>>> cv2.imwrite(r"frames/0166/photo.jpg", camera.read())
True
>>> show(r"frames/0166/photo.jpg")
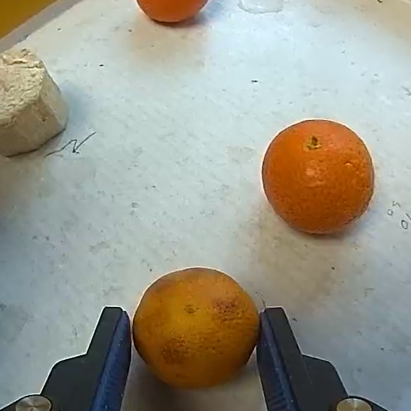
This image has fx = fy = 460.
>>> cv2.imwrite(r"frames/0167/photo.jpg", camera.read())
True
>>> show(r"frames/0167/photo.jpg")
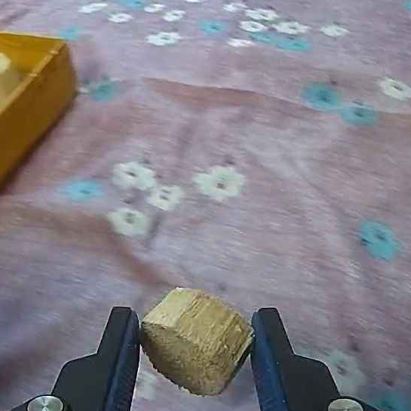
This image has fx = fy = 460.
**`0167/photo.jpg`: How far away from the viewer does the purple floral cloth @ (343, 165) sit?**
9.4 in.

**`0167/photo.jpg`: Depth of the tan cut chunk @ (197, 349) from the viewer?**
4.2 in.

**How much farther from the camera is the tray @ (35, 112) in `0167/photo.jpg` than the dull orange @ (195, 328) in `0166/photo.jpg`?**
7.0 in.

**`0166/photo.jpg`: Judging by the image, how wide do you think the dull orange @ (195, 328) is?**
1.2 in.

